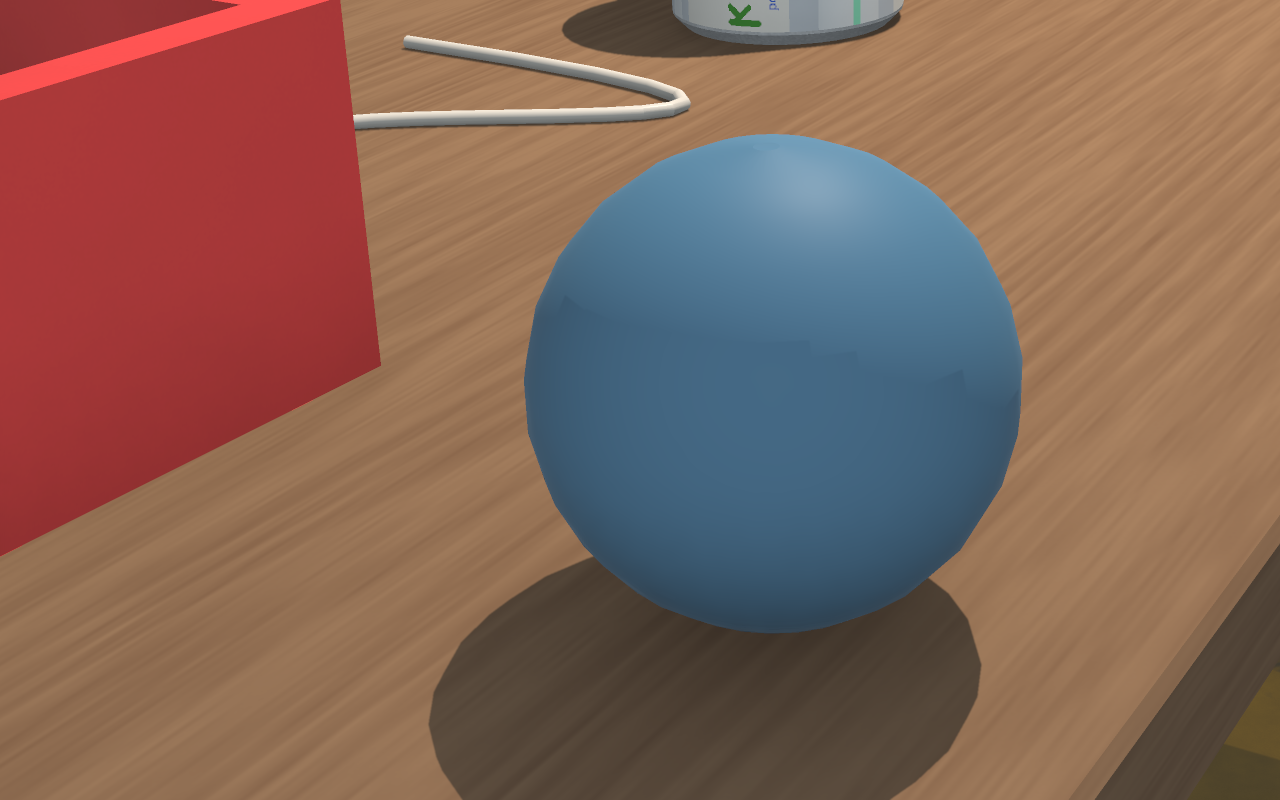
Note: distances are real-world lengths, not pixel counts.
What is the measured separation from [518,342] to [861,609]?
144mm

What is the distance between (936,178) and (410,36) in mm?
208

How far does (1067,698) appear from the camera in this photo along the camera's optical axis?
281mm

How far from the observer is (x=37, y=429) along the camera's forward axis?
335 millimetres

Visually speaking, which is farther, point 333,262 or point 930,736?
point 333,262

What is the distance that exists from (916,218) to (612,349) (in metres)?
0.046

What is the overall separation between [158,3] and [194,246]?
0.057 meters

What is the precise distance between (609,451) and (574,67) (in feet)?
1.098

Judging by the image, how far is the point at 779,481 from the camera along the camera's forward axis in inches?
10.25

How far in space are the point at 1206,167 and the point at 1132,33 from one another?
5.07 inches

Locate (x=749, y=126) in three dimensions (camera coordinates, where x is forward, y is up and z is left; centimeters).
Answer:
(53.5, 7.4, -3.0)

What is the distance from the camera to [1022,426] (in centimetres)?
36.1

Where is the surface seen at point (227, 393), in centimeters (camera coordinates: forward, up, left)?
(36.8, 0.1, 7.7)

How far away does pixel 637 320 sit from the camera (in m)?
0.265

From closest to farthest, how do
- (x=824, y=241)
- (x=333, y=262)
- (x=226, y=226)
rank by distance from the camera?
(x=824, y=241), (x=226, y=226), (x=333, y=262)

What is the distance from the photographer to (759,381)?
0.846 ft

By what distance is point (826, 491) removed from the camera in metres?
0.261

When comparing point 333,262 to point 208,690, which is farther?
point 333,262

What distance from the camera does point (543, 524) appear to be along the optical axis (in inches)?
13.21

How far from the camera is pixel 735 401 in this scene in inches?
10.18

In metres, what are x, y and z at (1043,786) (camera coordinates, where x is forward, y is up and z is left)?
(0.263, -0.051, -0.053)

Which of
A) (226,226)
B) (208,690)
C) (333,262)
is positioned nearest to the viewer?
(208,690)
